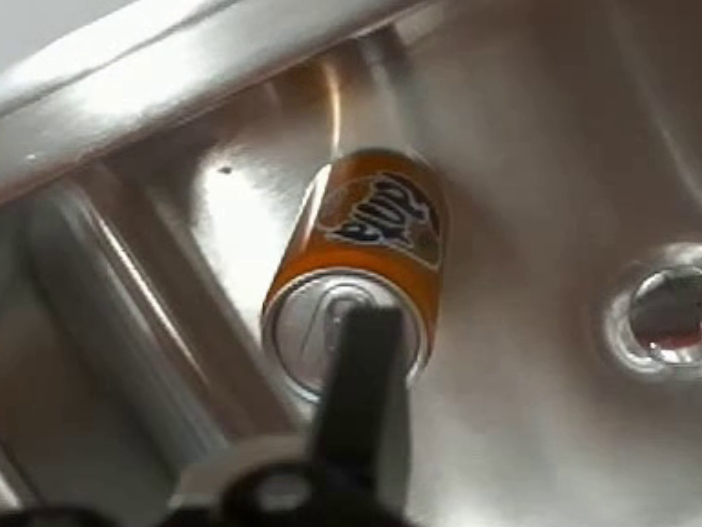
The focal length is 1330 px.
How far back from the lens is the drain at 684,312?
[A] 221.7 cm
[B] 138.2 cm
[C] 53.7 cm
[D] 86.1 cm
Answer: [C] 53.7 cm
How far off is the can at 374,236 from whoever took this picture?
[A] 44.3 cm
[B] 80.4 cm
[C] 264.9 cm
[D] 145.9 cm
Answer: [A] 44.3 cm
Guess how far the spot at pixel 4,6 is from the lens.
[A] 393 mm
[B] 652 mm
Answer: [A] 393 mm
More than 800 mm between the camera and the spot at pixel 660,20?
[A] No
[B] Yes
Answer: [A] No
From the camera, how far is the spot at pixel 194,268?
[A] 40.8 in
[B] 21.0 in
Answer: [B] 21.0 in
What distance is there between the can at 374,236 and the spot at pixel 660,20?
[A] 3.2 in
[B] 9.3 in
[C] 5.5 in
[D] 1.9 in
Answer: [C] 5.5 in
